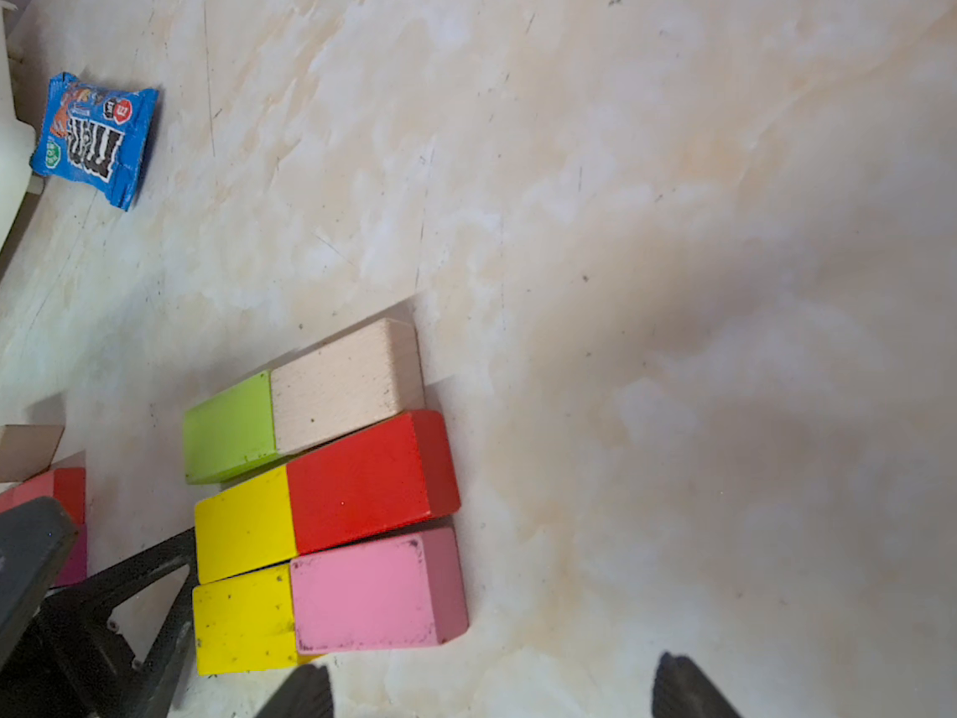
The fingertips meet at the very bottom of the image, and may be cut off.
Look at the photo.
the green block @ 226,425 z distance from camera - 8.8 inches
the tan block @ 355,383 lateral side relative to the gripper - left
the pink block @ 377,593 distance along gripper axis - 2.4 inches
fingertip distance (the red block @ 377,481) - 3.5 inches
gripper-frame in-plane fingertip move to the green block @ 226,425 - left 4.2 inches; down 1.2 inches
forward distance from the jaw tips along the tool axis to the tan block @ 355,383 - 4.0 inches
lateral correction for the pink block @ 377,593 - left
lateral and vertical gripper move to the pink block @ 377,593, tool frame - left 1.4 inches; down 1.7 inches
